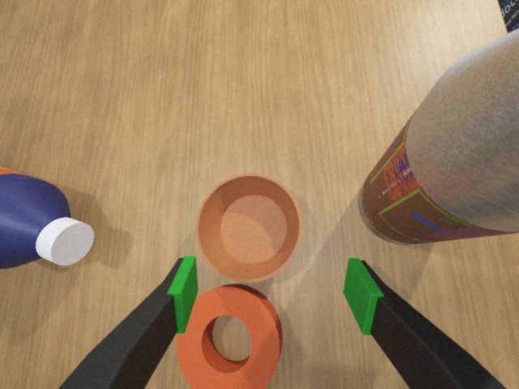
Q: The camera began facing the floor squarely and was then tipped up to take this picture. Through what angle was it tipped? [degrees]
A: Approx. 17°
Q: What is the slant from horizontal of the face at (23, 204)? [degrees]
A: Approx. 52°
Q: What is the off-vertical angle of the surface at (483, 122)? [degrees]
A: Approx. 25°
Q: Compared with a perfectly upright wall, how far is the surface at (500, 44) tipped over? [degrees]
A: Approx. 23°
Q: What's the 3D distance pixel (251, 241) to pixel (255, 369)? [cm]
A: Approx. 8 cm
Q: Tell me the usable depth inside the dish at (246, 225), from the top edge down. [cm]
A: Approx. 2 cm
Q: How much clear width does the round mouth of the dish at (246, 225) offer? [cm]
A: Approx. 7 cm
